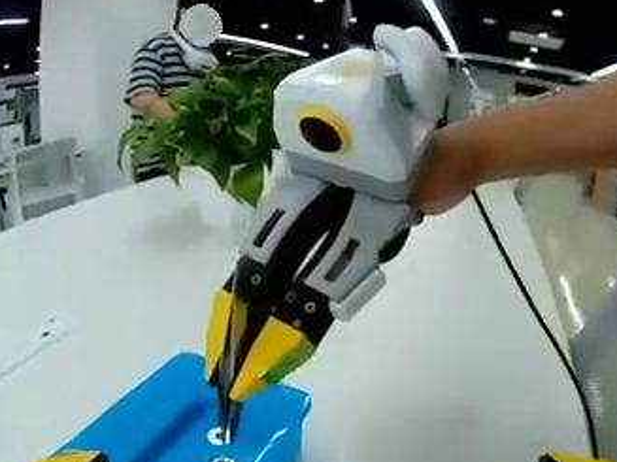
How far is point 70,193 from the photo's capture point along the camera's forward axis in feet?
7.443

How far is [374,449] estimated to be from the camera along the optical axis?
0.887 feet

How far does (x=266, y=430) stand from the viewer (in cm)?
28.0

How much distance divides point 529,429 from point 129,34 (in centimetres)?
371.3

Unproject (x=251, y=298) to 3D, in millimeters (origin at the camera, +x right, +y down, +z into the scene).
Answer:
(-30, 35, 205)

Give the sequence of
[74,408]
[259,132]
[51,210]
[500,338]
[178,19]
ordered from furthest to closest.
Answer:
[51,210] → [178,19] → [259,132] → [500,338] → [74,408]

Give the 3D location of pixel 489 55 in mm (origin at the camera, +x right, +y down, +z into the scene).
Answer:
(2741, -2806, 5315)

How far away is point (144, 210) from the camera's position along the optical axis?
0.936 metres

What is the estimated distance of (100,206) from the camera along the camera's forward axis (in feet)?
3.274

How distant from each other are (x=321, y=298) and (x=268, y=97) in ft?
1.972

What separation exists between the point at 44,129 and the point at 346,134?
12.794 feet

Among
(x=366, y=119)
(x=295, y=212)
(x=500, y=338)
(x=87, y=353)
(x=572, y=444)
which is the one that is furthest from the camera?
(x=500, y=338)

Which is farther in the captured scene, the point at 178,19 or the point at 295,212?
the point at 178,19

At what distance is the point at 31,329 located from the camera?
0.411m

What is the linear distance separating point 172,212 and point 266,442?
0.732 meters

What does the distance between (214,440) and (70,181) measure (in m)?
2.664

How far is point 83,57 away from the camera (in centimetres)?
273.5

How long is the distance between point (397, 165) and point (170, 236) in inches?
25.13

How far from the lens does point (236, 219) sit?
84.5cm

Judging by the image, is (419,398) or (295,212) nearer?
(295,212)

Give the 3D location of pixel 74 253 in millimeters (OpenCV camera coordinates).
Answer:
(-440, 30, 658)

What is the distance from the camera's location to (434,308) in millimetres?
488

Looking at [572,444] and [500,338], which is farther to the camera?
[500,338]
